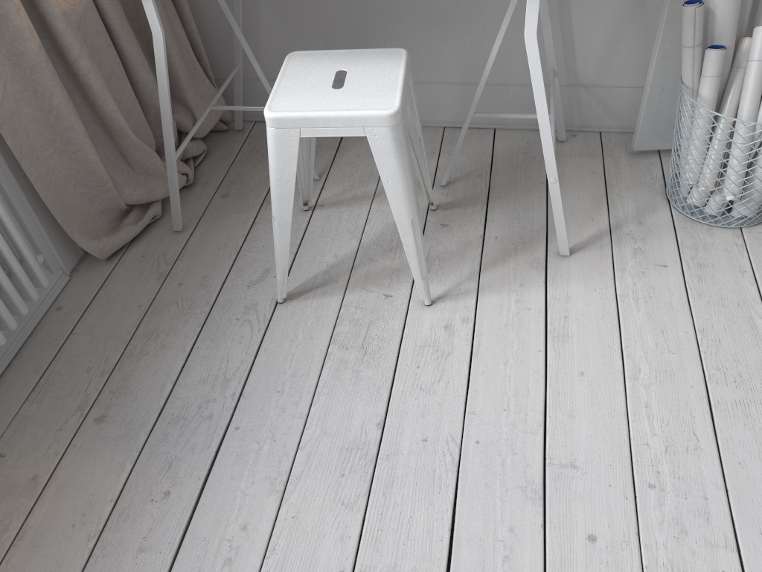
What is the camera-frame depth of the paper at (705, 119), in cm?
174.2
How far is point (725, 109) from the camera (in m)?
1.72
